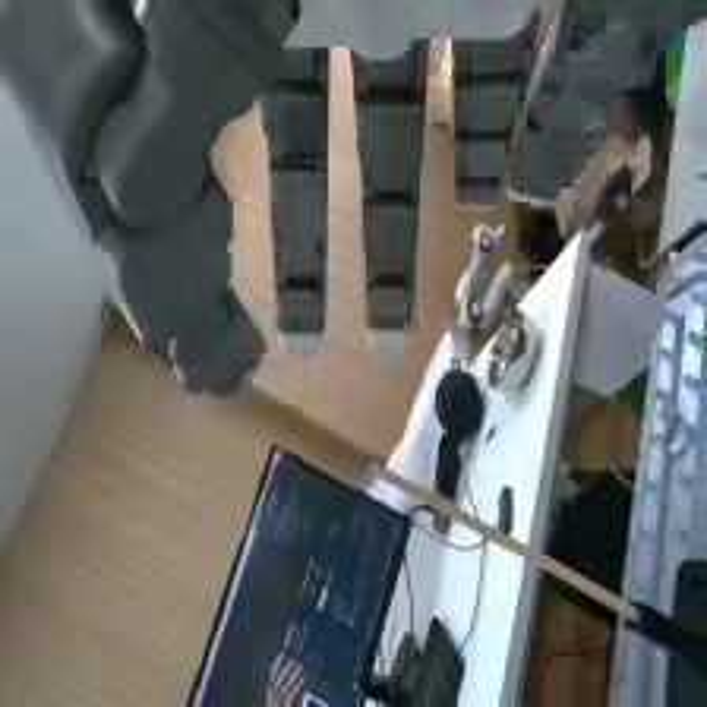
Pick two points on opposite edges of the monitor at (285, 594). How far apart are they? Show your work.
Actual size ≈ 32.3 cm
Edge pixels: (230, 576), (380, 626)
Apparent size = √((380 - 230)² + (626 - 576)²) = 158 px
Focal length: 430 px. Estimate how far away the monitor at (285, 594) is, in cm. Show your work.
Distance from the camera = focal length × actual size / apparent size = 430 × 32.3 / 158 = 87.9 cm
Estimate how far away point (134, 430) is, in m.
2.63
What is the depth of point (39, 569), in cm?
241.4
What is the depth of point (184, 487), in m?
2.58
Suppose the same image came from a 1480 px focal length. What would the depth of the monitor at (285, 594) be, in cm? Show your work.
Distance from the camera = focal length × actual size / apparent size = 1480 × 32.3 / 158 = 302.6 cm
